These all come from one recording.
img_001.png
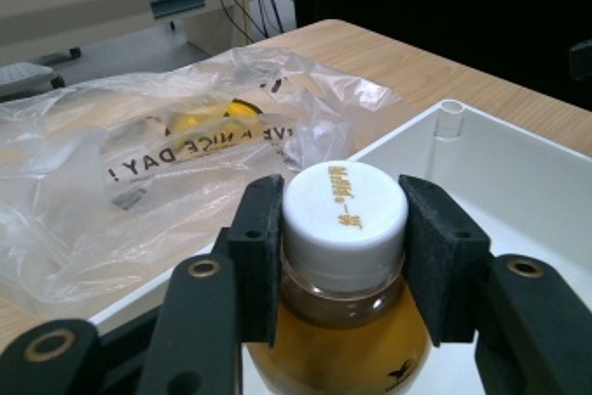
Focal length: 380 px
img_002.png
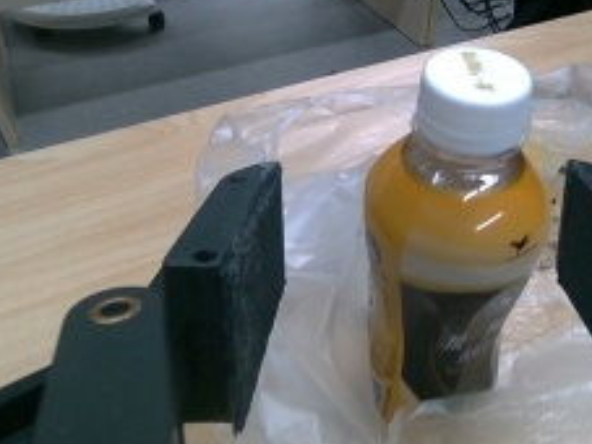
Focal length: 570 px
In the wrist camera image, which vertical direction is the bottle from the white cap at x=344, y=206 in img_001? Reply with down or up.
down
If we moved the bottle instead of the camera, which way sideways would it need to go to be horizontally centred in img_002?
left
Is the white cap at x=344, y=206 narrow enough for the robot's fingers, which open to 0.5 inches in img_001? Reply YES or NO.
NO
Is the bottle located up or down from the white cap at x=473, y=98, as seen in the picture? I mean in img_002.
down
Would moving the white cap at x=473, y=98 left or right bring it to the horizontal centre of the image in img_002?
left
